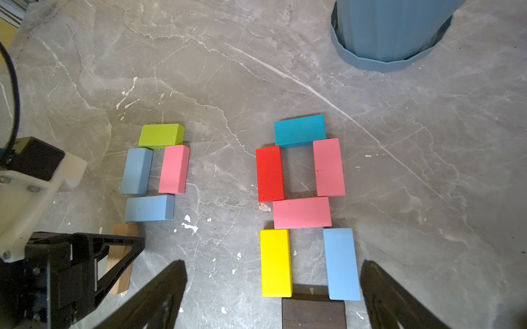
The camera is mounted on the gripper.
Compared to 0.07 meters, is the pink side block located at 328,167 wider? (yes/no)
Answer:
no
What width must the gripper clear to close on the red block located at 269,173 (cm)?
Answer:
Close to 3.0 centimeters.
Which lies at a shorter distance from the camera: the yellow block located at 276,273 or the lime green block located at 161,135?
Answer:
The nearer one is the yellow block.
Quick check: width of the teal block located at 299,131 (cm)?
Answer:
The teal block located at 299,131: about 3.2 centimeters.
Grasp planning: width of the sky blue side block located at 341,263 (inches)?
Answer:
My estimate is 1.1 inches.
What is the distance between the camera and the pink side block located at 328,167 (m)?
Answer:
I'd estimate 0.203 meters.
